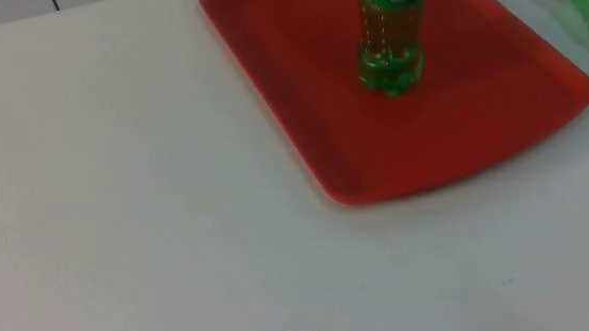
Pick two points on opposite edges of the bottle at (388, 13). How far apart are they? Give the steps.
True size ~ 4.8 cm
Opposite edges: (361, 13), (421, 13)
Apparent size = 421 - 361 = 60 px
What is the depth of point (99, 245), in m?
0.491
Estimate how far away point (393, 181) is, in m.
0.510
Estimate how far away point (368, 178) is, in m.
0.519
